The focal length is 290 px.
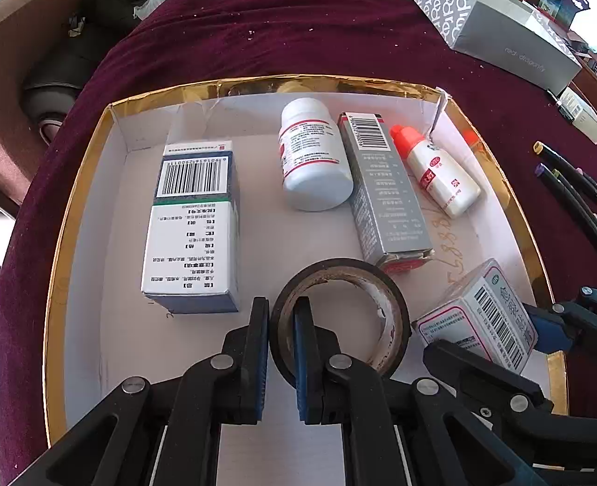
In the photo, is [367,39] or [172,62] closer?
[172,62]

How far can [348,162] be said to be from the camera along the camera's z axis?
5.86 inches

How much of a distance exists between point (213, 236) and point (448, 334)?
0.10m

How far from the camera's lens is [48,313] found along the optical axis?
0.08 m

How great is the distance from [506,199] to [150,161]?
217mm

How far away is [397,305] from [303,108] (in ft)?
0.37

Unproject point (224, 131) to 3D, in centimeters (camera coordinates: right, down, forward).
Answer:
(-4.6, -7.0, 16.6)

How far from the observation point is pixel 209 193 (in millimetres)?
114

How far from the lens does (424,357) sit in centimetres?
10.5

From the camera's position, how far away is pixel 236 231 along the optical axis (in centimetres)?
13.1

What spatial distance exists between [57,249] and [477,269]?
0.18 meters

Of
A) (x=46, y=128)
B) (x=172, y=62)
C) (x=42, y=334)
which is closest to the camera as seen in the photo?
(x=42, y=334)

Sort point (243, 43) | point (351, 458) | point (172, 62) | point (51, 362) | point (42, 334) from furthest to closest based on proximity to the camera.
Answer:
1. point (243, 43)
2. point (172, 62)
3. point (42, 334)
4. point (51, 362)
5. point (351, 458)

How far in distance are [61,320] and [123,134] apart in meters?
0.12

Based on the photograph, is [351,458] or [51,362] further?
[51,362]

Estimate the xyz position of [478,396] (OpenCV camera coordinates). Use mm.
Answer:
(67, 56, 78)

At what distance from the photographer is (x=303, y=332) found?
9.5 cm

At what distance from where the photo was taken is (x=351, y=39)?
259 millimetres

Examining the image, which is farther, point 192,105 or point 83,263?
point 192,105

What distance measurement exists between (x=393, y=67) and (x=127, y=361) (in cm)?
32.1

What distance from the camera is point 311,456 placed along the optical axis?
0.10 meters

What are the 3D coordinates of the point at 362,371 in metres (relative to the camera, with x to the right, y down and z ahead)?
(0.019, 0.037, 0.076)

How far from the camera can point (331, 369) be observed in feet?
0.25
